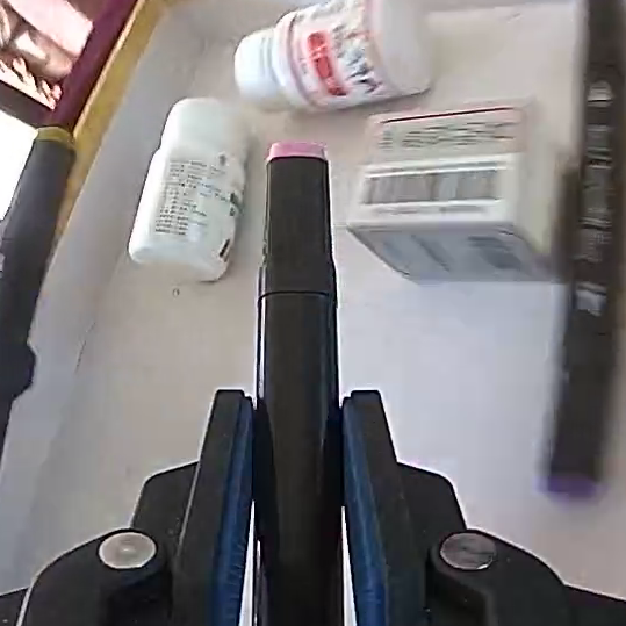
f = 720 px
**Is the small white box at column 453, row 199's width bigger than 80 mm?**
Nope

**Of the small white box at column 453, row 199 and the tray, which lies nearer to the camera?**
The small white box

